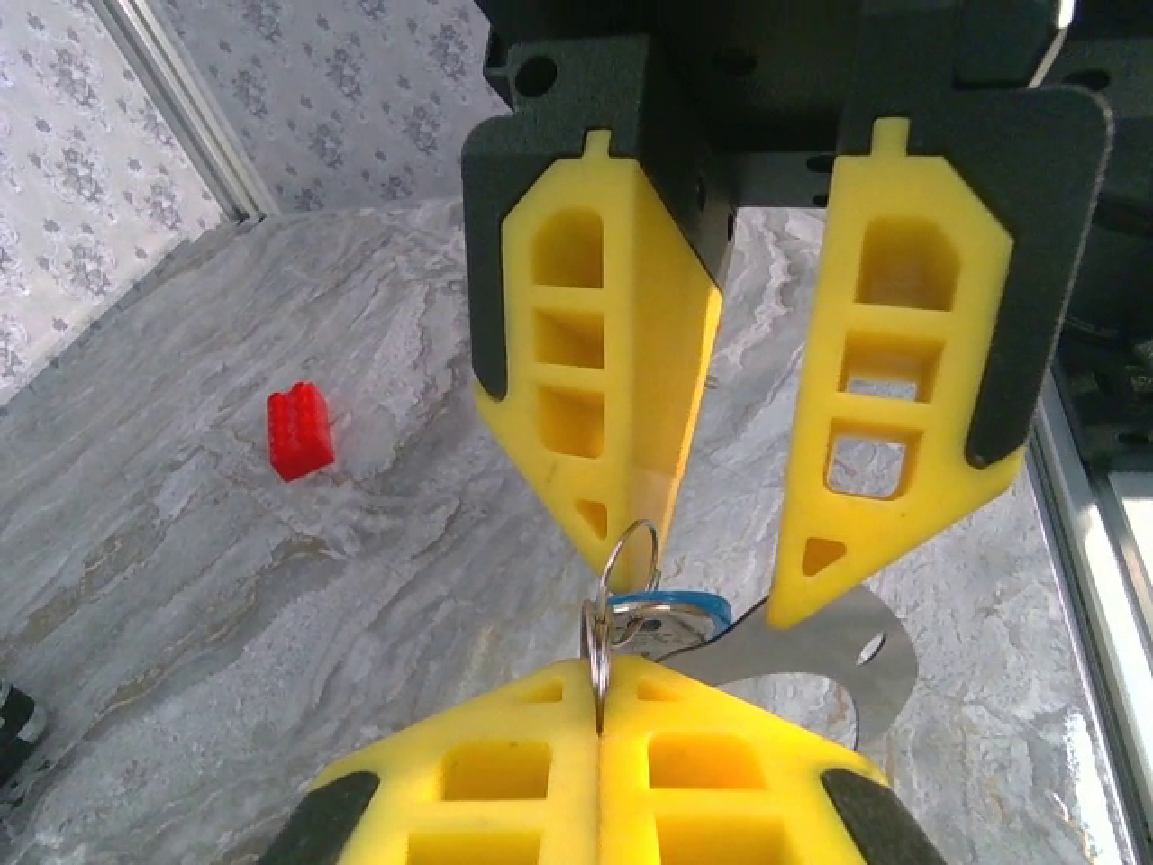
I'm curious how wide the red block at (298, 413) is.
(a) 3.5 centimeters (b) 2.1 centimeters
(a) 3.5 centimeters

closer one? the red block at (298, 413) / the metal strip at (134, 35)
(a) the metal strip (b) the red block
(b) the red block

